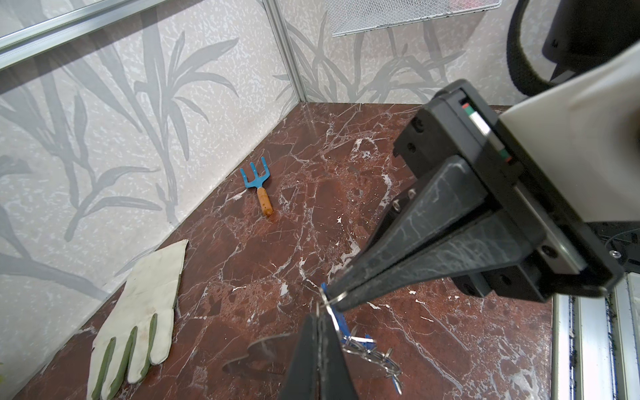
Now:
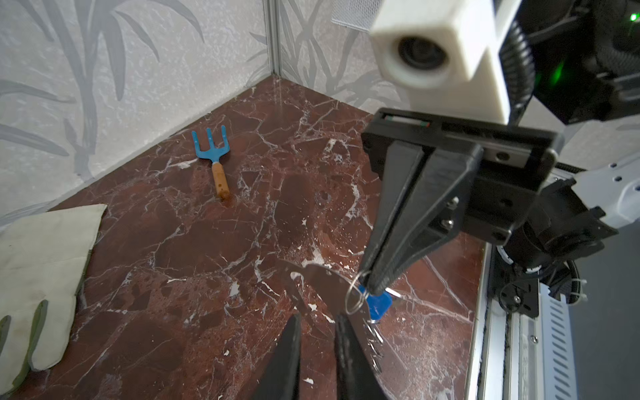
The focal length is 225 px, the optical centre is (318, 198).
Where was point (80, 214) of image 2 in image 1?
[172, 250]
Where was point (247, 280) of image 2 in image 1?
[294, 280]
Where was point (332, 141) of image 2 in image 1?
[358, 141]
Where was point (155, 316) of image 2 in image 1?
[226, 319]
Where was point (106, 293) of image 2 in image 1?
[192, 305]
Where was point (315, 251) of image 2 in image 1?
[352, 244]
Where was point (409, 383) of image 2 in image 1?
[472, 364]
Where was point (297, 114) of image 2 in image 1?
[323, 128]
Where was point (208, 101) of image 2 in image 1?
[251, 142]
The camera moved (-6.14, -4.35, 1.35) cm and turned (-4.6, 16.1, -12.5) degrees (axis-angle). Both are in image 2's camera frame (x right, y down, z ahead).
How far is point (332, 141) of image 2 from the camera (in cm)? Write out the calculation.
Match in image 1: (358, 141)
Lens distortion: small
Without the rotation = (358, 141) rotated by (4.6, -16.1, 12.5) degrees = (308, 126)
Shift in x = 308 - 332 = -24 px
Pixels from centre = 308 - 318 = -10 px
Depth = (focal length · move right - pixels from centre · move ahead) / shift = (225 · (-6.14) - (-10) · 1.35) / (-24) = (-1381.5 - (-13.5)) / (-24) = -1368 / (-24) = 57.0 cm
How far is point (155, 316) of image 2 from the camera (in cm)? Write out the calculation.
Match in image 1: (226, 319)
Lens distortion: small, but non-square pixels can throw off triangulation
Depth ≈ 31.8 cm
